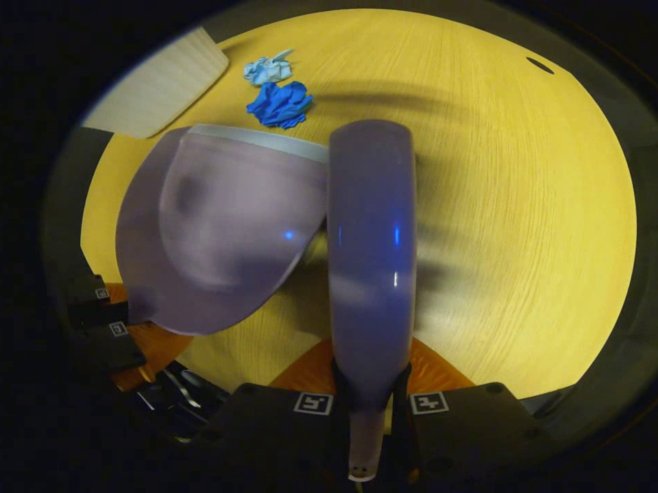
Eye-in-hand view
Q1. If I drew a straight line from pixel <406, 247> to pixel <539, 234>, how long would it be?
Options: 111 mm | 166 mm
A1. 111 mm

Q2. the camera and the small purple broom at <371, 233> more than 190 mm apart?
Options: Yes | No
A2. No

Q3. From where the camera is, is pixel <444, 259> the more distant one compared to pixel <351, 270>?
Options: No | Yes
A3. Yes

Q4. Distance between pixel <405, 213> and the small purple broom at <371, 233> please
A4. 16 mm

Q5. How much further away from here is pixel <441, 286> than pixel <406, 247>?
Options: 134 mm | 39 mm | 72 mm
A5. 39 mm

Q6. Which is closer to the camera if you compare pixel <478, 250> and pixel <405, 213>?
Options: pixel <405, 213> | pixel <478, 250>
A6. pixel <405, 213>

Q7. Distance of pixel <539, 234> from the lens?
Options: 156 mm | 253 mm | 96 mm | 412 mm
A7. 96 mm

